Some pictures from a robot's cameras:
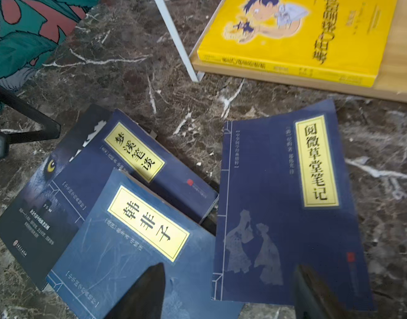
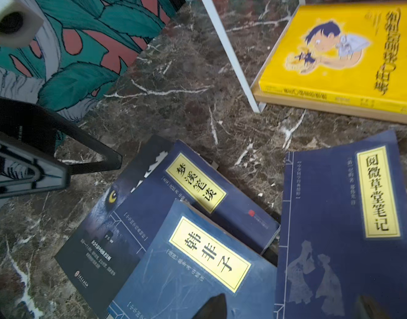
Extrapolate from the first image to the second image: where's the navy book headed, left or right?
Right
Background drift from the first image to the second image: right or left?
Right
